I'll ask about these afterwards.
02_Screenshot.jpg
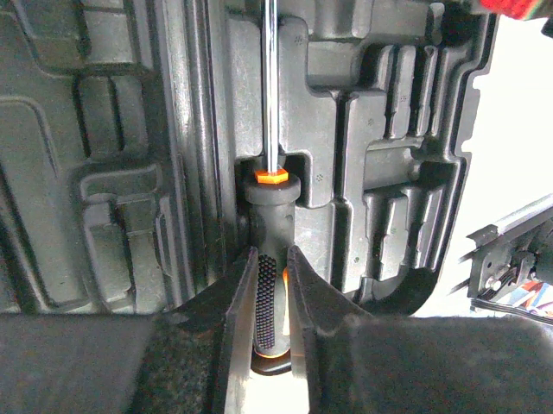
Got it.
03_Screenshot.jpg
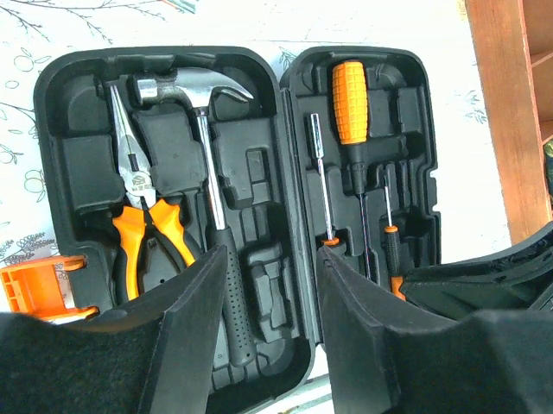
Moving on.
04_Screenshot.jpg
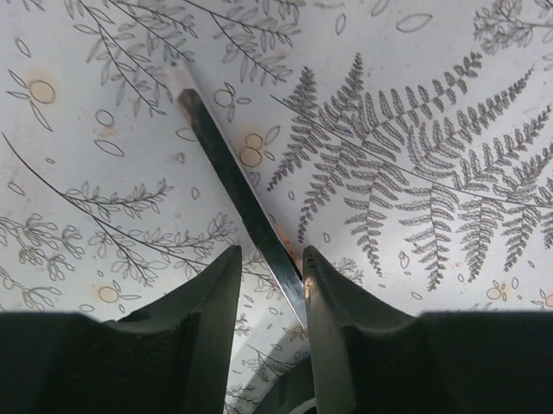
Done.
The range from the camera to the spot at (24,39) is eleven centimetres.
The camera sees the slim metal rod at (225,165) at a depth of thirteen centimetres.
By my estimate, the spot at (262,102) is twelve centimetres from the camera.
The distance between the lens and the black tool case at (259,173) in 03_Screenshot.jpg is twenty-four centimetres.
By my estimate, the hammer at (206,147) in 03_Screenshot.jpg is twenty-two centimetres from the camera.
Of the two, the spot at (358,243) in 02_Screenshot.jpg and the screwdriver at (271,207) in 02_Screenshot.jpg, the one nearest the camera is the screwdriver at (271,207) in 02_Screenshot.jpg.
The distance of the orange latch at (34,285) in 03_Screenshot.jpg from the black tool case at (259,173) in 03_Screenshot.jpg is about fifteen centimetres.
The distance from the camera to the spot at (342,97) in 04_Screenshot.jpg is thirteen centimetres.
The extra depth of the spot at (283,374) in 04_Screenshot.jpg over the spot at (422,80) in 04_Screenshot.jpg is six centimetres.
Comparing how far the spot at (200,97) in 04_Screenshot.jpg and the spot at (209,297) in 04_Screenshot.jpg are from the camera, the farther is the spot at (200,97) in 04_Screenshot.jpg.
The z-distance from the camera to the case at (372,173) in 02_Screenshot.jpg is seventeen centimetres.
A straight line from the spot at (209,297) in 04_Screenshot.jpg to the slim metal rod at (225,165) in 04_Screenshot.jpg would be six centimetres long.
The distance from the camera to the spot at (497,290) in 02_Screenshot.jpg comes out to thirty-one centimetres.
